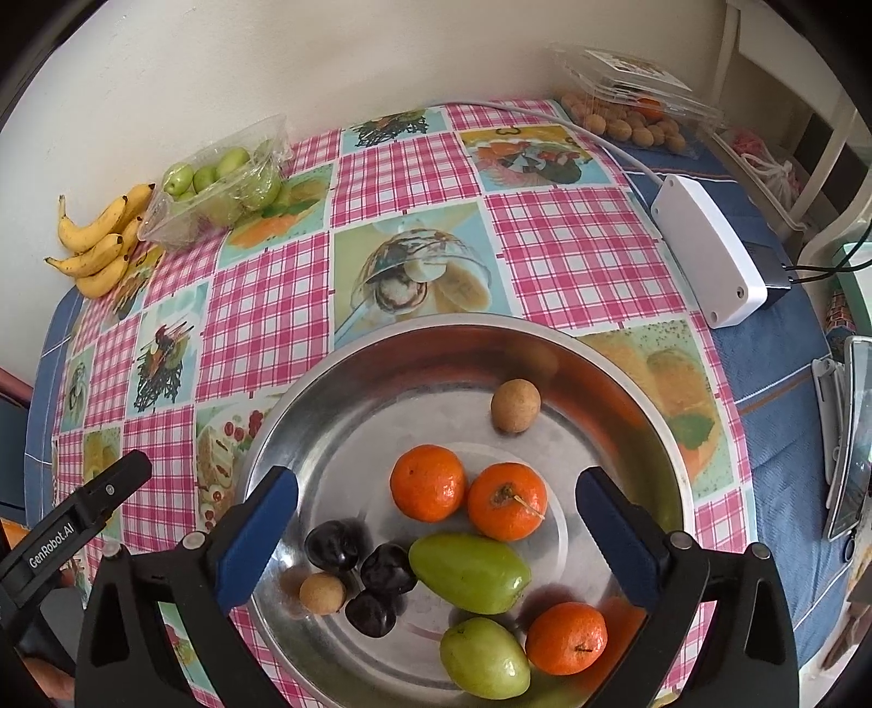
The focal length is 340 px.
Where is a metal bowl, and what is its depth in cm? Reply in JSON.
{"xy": [422, 379], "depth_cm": 18.3}
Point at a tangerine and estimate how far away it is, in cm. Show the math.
Pixel: (428, 480)
Edge pixels: (391, 474), (464, 491)
Apparent size = √((464 - 391)² + (491 - 474)²) = 75 px
Actual size ≈ 3.4 cm
Distance from the camera = focal length × actual size / apparent size = 340 × 3.4 / 75 = 15.4 cm
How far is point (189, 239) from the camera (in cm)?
26.4
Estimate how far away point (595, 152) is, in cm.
23.9
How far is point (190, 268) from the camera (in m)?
0.26
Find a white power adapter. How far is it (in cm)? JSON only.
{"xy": [695, 246], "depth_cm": 17.0}
